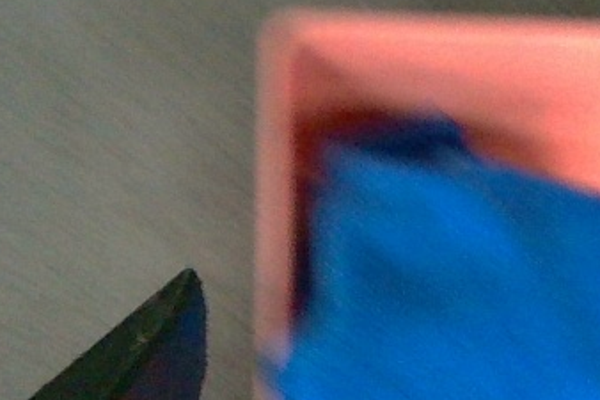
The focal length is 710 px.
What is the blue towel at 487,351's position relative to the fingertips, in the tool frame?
right by 23 mm, down by 121 mm and forward by 98 mm

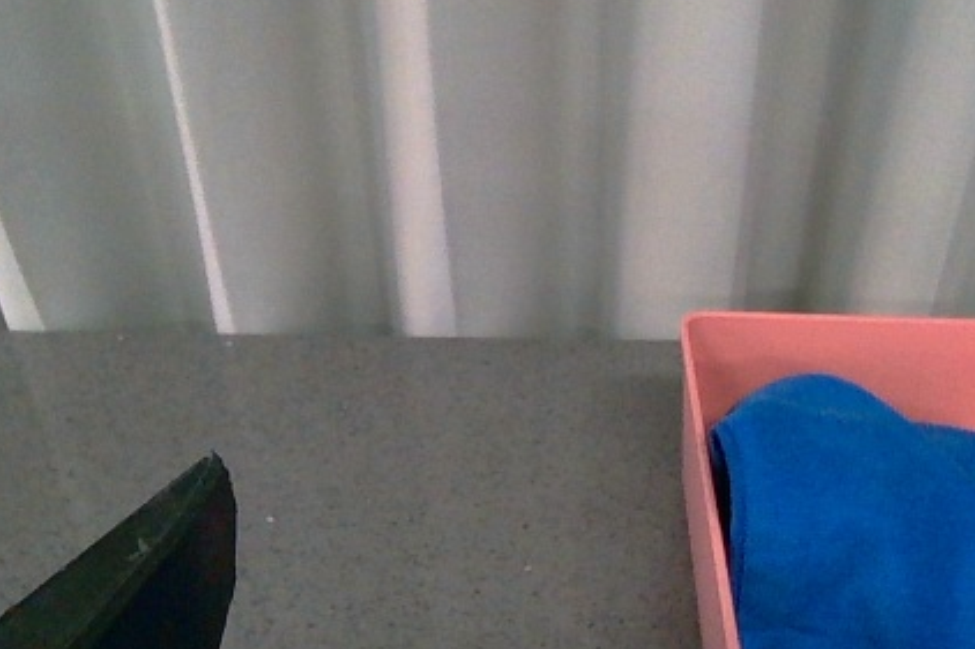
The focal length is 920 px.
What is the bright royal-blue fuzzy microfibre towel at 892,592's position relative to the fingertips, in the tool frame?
right by 137 mm, down by 221 mm and forward by 173 mm

